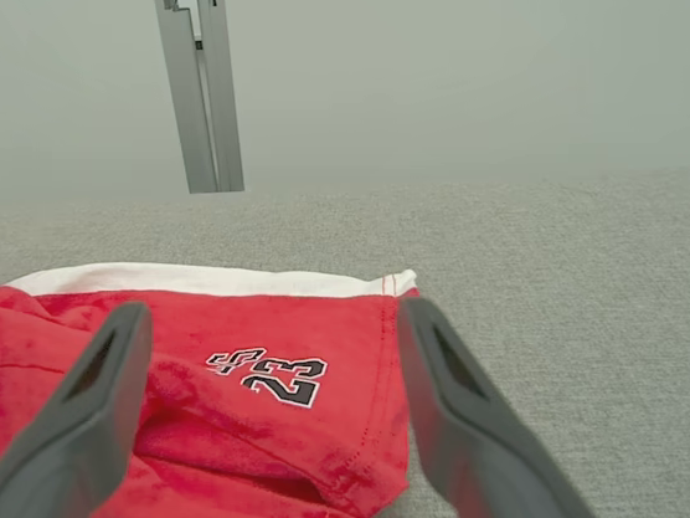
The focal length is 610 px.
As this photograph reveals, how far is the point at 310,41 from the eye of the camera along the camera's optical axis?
71.1cm

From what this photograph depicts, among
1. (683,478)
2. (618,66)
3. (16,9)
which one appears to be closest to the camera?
(683,478)

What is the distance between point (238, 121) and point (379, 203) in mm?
364

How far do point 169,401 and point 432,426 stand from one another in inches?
5.89

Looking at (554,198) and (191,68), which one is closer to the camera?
(554,198)

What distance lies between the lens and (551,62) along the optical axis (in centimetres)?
73.9

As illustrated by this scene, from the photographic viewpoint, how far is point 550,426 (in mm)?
260

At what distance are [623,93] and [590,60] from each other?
0.059 meters

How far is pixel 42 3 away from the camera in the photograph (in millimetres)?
669

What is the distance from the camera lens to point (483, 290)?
1.116 ft

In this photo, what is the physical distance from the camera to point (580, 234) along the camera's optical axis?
401mm

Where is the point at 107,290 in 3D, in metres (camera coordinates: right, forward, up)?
(-0.130, 0.321, -0.017)

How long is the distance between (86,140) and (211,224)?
42.9 cm

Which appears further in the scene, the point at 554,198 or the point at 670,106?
the point at 670,106

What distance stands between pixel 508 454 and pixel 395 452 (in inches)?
6.25

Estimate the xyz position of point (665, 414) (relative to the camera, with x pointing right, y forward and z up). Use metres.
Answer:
(0.128, 0.267, -0.063)

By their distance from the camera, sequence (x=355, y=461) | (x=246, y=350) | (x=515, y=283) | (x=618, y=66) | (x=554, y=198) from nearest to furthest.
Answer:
(x=355, y=461), (x=246, y=350), (x=515, y=283), (x=554, y=198), (x=618, y=66)

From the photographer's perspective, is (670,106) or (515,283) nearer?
(515,283)

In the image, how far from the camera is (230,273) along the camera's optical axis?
1.088 feet

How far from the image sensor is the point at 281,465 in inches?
8.20

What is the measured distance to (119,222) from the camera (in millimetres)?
423

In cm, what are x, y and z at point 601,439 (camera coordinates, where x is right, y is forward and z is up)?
(9.9, 25.5, -7.1)

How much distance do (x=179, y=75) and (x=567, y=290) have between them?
1.792ft
